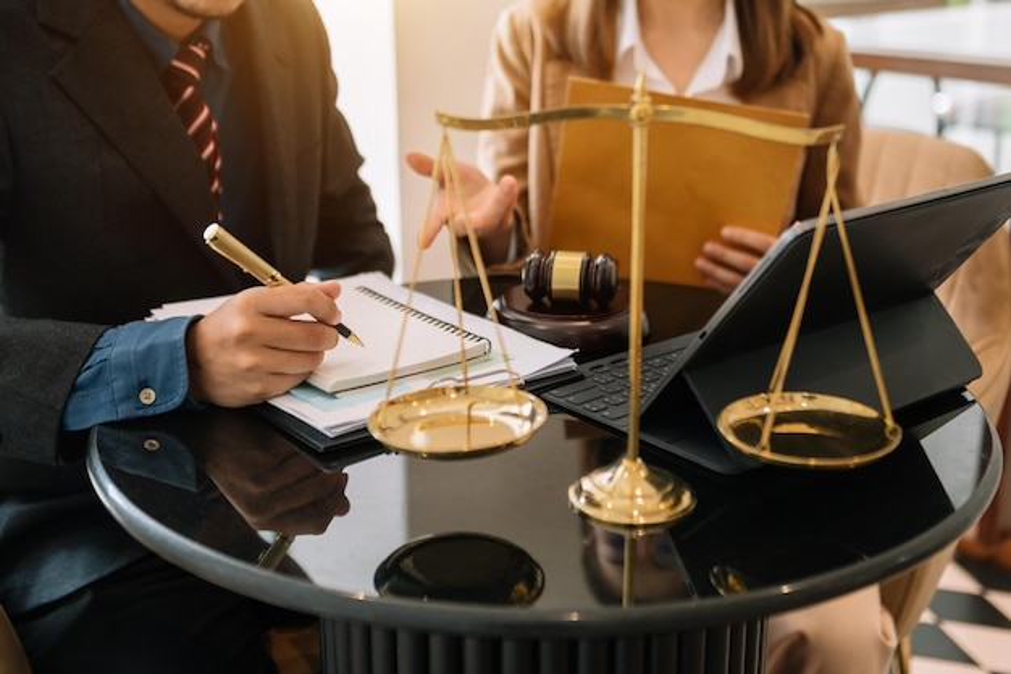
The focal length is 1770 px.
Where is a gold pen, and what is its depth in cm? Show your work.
Location: (255, 265)
Edges: (204, 230), (364, 345)
Size in pixels = √((364 − 204)² + (345 − 230)²) = 197 px
True size ≈ 14.1 cm
Depth = focal length × true size ÷ size in pixels = 1770 × 14.1 ÷ 197 = 126.7 cm
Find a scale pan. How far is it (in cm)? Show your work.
Location: (808, 430)
Edges: (717, 422), (901, 437)
Size in pixels = √((901 − 717)² + (437 − 422)²) = 185 px
True size ≈ 12.0 cm
Depth = focal length × true size ÷ size in pixels = 1770 × 12.0 ÷ 185 = 114.8 cm
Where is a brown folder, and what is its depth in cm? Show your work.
Location: (672, 185)
Edges: (556, 188), (798, 175)
Size in pixels = √((798 − 556)² + (188 − 175)²) = 242 px
True size ≈ 22.2 cm
Depth = focal length × true size ÷ size in pixels = 1770 × 22.2 ÷ 242 = 162.4 cm
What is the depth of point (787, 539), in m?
1.088
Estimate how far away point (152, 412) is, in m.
1.262
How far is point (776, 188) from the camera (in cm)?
157.0
